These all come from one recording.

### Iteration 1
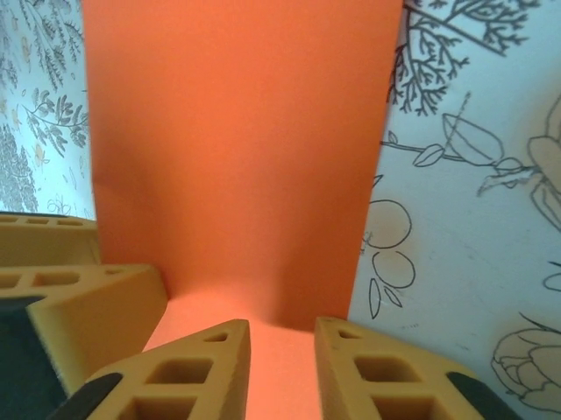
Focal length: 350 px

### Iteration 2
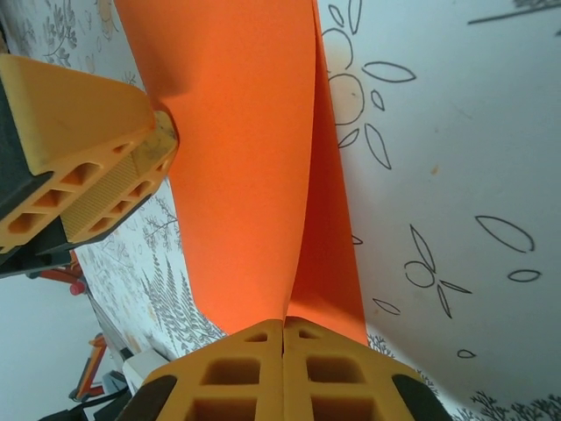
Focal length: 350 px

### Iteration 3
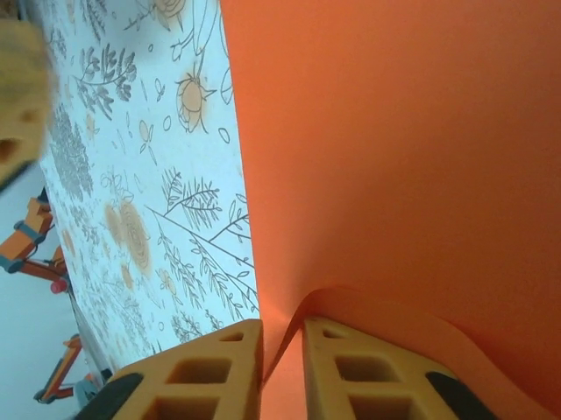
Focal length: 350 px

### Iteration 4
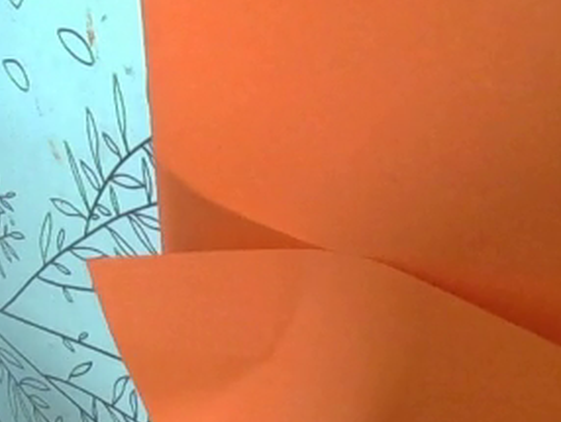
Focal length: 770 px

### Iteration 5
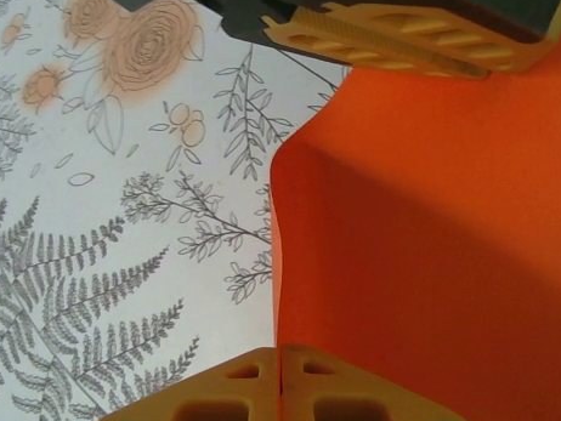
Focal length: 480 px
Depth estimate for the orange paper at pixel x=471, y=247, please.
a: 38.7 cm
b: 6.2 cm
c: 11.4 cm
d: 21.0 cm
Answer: c
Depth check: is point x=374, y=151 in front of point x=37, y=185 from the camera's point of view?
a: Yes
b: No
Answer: a
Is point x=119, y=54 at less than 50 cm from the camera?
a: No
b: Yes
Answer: b
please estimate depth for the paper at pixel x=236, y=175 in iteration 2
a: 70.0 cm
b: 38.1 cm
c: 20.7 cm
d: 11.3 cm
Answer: d
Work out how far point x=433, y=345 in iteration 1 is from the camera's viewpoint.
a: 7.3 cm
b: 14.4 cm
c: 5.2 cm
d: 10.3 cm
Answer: a
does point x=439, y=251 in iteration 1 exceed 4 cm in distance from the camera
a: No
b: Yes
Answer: b
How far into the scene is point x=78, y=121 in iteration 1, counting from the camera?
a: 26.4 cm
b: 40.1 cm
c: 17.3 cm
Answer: c
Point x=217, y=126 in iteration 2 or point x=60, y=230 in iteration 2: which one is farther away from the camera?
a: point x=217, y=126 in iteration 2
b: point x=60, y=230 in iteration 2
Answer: b
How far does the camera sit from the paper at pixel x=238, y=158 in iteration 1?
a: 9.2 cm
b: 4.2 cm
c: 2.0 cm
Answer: a
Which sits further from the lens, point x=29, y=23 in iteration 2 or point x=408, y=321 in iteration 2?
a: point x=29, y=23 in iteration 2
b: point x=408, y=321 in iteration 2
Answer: a
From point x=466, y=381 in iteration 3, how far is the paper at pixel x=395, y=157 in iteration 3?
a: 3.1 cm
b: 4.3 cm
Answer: b
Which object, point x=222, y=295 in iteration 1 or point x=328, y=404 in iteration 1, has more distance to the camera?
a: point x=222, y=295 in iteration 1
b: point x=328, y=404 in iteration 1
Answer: a
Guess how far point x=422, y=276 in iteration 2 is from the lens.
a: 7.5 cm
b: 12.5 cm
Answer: a
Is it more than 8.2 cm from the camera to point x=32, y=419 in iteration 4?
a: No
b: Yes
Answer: b
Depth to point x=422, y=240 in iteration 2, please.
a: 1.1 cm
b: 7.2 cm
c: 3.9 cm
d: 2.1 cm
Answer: b
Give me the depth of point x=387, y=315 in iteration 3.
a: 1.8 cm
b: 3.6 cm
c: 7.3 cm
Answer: c
